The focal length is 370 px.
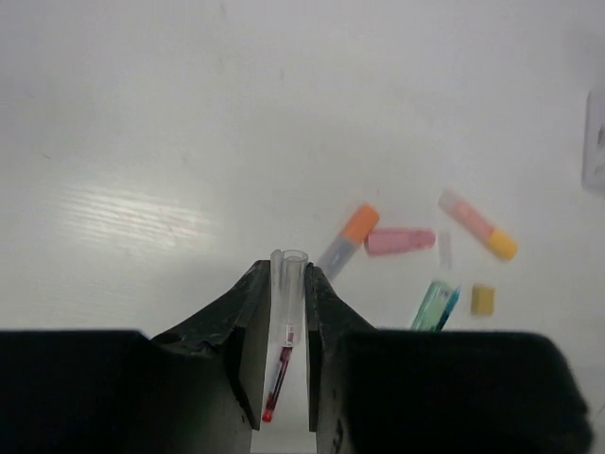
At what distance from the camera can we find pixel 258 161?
0.374 m

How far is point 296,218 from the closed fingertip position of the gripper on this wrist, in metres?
0.233

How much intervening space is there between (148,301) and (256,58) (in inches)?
10.33

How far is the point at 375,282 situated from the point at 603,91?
16.52 inches

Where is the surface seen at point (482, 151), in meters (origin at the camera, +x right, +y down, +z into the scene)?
(0.222, -0.097, 0.455)

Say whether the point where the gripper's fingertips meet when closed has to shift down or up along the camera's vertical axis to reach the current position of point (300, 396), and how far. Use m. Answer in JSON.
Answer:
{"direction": "down", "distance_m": 0.148}

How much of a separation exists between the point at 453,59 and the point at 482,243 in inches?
8.98

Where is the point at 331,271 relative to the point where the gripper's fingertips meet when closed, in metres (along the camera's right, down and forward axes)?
(0.036, 0.026, 0.233)

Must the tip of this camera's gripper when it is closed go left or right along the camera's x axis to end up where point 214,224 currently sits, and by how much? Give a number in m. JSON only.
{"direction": "left", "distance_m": 0.079}

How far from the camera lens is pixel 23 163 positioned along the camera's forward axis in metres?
0.315

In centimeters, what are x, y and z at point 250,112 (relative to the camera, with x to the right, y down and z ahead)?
(-5.2, -12.0, 37.5)

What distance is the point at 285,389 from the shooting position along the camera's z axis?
366 millimetres

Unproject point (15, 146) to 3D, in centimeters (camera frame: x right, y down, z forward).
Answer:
(-24.6, -7.2, 31.4)

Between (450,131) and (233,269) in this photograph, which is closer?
(233,269)

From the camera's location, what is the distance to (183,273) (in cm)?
34.7

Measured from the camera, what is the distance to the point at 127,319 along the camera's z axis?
0.330 meters

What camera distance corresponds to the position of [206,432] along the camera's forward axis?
62 millimetres

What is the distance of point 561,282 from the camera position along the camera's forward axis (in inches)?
18.76

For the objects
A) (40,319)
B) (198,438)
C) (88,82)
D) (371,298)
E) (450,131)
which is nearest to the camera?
(198,438)

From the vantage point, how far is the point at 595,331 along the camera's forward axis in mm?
487

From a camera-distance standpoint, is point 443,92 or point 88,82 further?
point 443,92

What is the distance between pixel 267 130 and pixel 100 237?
0.613ft

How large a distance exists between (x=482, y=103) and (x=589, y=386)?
1.280 feet

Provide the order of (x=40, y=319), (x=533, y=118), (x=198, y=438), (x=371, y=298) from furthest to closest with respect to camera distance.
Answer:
(x=533, y=118), (x=371, y=298), (x=40, y=319), (x=198, y=438)

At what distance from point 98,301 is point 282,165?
0.696 ft

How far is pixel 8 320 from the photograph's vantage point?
1.000ft

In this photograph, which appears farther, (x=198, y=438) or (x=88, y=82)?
(x=88, y=82)
